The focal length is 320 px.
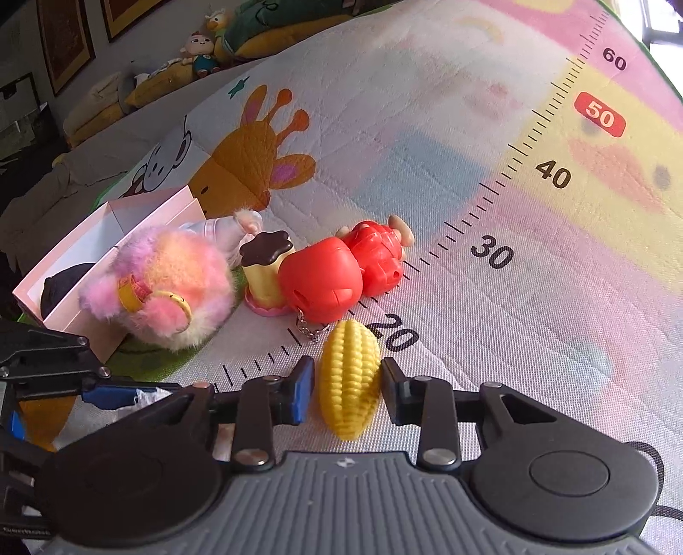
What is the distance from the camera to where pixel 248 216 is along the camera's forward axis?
0.723ft

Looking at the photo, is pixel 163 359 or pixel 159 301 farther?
pixel 163 359

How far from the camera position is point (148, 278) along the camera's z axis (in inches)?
6.07

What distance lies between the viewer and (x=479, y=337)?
0.177m

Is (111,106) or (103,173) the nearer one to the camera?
(111,106)

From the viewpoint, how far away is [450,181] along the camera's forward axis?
0.831ft

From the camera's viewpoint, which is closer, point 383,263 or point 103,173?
point 383,263

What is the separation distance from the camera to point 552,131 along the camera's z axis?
0.217 metres

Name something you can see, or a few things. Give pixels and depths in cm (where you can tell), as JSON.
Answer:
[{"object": "cloth", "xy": [147, 395]}, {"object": "small pudding toy", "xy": [265, 269], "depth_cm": 20.2}, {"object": "yellow toy corn cob", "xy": [348, 376], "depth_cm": 12.9}]

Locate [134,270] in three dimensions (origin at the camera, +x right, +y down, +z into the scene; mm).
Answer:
(-121, -11, 154)

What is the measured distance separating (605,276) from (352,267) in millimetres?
178

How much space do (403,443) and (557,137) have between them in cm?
27.6

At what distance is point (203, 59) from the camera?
3.067 ft

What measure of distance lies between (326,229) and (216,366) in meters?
0.156

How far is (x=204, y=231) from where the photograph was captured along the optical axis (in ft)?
0.723

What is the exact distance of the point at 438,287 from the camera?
21.1 cm

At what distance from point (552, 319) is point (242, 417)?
182 millimetres

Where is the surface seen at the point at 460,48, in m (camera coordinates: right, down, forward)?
(0.121, -0.252, 0.246)
